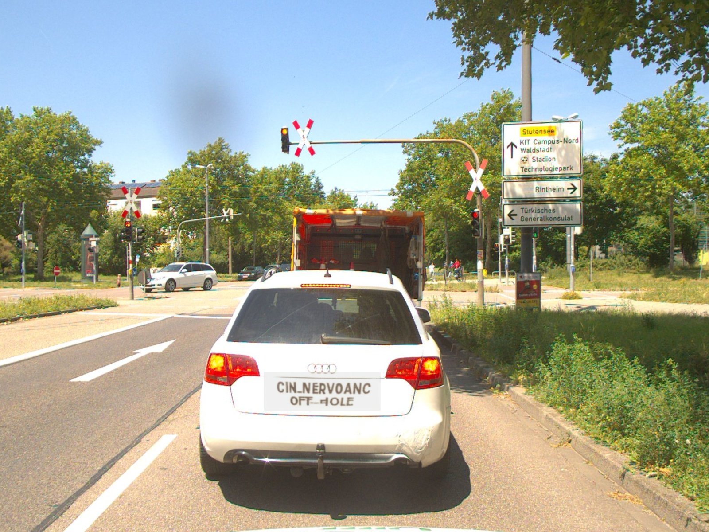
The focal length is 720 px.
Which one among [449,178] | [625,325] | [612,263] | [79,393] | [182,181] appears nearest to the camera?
[79,393]

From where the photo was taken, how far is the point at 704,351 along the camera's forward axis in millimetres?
8452

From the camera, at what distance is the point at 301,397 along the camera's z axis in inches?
172

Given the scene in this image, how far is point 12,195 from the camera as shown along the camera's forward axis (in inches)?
2581

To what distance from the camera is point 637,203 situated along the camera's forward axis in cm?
6345

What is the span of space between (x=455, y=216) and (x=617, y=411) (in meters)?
65.2

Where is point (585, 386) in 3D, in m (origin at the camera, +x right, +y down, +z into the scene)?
(2.07, 1.03, 6.48)

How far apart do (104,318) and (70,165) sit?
57.3m

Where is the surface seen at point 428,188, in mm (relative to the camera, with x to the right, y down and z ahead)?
(7102, -7174, 69234)

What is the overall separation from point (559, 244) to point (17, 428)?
60.2m

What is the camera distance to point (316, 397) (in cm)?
416

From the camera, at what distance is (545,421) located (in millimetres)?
6956

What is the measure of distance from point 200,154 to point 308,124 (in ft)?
173

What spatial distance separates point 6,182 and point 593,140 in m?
60.4

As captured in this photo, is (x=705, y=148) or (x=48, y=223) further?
(x=48, y=223)

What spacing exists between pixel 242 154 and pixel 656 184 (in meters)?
43.4

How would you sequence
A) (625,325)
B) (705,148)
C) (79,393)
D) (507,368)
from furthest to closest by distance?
(705,148)
(625,325)
(507,368)
(79,393)

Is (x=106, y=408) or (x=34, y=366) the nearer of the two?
(x=106, y=408)

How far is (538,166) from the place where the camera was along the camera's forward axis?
18.5 metres

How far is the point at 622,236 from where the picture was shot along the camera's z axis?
6182 centimetres

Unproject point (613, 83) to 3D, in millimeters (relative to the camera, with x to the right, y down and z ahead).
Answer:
(3972, -2670, 11070)

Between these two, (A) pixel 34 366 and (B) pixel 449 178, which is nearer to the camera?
(A) pixel 34 366

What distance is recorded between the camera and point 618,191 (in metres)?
57.3
